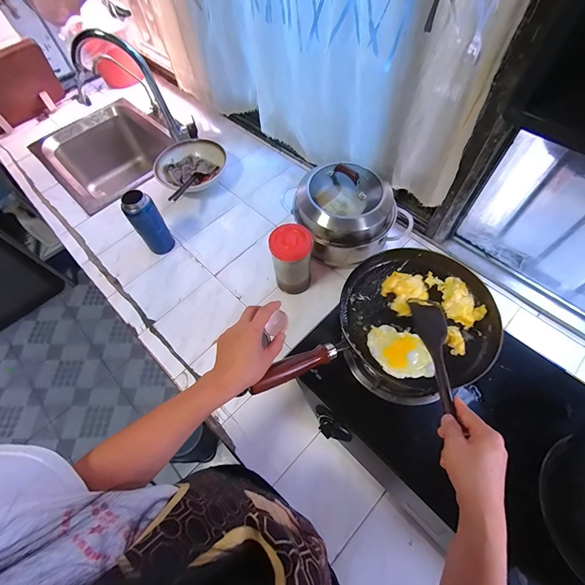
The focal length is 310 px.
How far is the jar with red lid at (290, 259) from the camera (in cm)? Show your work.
Endpoints: (290, 223), (290, 294)
Actual size: about 16.1 cm
Size in pixels = 294 - 223 = 71 px
Distance = focal length * actual size / size in pixels = 310 * 16.1 / 71 = 70.3 cm
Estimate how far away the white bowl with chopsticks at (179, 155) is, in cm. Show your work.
Endpoints: (153, 165), (225, 165)
Actual size: about 21.6 cm
Size in pixels = 225 - 153 = 72 px
Distance = focal length * actual size / size in pixels = 310 * 21.6 / 72 = 93.0 cm
